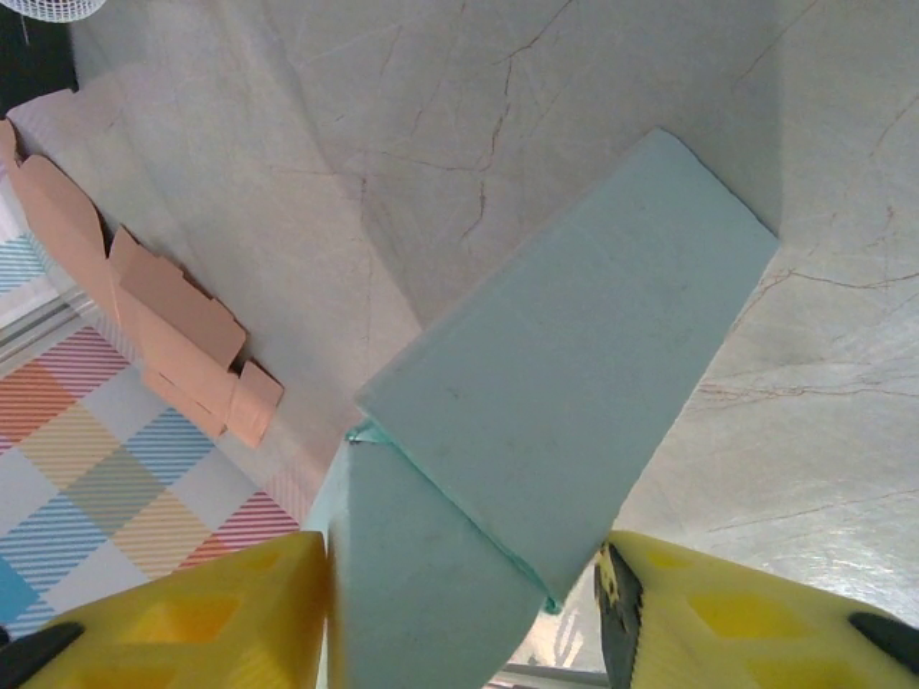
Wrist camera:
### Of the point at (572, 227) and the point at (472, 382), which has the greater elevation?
the point at (472, 382)

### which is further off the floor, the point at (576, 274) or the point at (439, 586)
the point at (439, 586)

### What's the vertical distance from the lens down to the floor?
approximately 12.9 cm

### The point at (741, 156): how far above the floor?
approximately 0.0 cm

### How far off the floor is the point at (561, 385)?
approximately 7.0 cm

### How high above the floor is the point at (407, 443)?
approximately 9.6 cm

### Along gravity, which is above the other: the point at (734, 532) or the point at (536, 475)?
the point at (536, 475)

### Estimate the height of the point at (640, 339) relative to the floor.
approximately 5.1 cm

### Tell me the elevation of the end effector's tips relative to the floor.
approximately 10.0 cm

